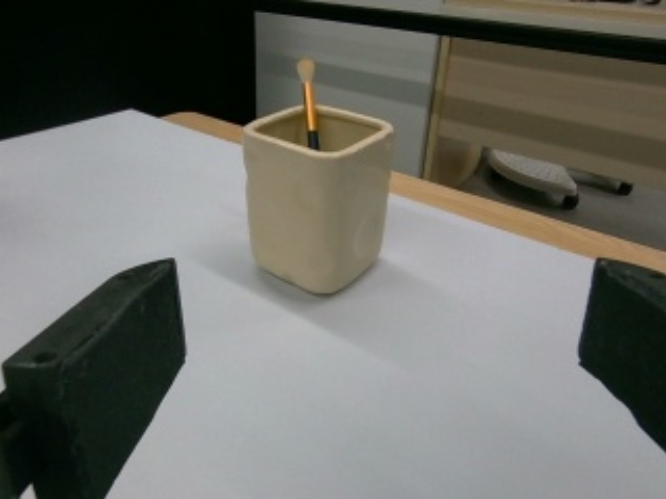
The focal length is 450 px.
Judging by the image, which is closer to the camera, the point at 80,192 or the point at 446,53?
the point at 80,192

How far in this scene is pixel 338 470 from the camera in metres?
0.21

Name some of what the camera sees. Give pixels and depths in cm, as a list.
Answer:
- slim brush [309,100]: 32.4 cm
- cream square cup [319,196]: 26.6 cm

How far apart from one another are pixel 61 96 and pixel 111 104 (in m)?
0.15

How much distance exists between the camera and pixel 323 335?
11.22 inches

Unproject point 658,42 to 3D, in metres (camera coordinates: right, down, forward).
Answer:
(0.617, -0.392, 0.835)

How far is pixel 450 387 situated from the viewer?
25.2cm

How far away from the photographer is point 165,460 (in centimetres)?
21.2

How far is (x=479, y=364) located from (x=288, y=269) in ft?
0.45

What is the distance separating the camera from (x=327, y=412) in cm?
23.6

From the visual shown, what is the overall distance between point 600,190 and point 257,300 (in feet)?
6.75

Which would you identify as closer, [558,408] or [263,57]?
[558,408]

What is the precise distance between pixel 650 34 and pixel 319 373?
1.19 metres

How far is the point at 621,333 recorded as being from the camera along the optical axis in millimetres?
82

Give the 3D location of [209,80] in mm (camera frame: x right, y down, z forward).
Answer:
(-426, -586, 1566)

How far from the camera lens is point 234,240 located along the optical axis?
37.7cm

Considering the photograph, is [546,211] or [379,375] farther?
[546,211]

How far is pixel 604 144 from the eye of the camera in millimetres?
1249
